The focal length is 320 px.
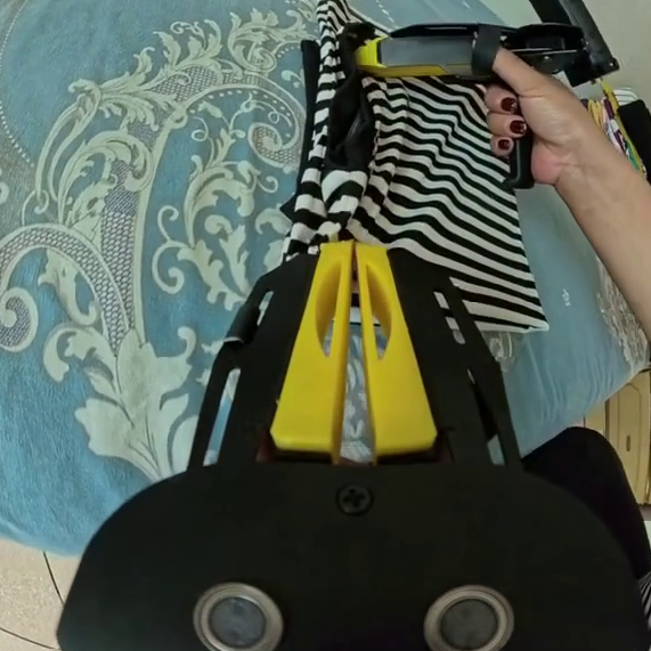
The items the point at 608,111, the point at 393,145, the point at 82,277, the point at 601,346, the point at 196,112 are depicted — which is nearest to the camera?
the point at 82,277

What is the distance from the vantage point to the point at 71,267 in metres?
0.147

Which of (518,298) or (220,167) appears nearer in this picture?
(220,167)

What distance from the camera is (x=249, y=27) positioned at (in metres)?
0.211

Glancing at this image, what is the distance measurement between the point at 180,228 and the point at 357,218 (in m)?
0.121

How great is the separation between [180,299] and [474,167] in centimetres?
34.4

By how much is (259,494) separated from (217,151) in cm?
21.2

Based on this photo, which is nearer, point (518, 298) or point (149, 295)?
point (149, 295)

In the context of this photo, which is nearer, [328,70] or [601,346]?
[328,70]

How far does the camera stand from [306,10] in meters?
0.246

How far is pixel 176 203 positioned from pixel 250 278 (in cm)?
6.7

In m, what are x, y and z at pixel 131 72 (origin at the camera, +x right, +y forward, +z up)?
(-0.152, 0.163, 0.175)

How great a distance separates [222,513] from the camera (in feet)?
0.175

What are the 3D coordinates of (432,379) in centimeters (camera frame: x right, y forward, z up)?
(2.6, 7.7, -1.4)

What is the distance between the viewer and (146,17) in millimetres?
165

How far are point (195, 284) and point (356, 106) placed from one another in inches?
6.94

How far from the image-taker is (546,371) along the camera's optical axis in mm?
340

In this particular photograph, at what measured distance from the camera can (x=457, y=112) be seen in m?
0.306

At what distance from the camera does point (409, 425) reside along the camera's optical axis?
0.227 feet

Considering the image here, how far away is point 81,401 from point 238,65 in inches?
10.58

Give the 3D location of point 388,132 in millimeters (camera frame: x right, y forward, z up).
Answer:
(56, 251, 173)

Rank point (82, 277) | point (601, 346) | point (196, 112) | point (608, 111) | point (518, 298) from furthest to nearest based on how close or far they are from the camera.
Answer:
1. point (608, 111)
2. point (601, 346)
3. point (518, 298)
4. point (196, 112)
5. point (82, 277)

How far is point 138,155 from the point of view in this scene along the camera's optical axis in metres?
0.167
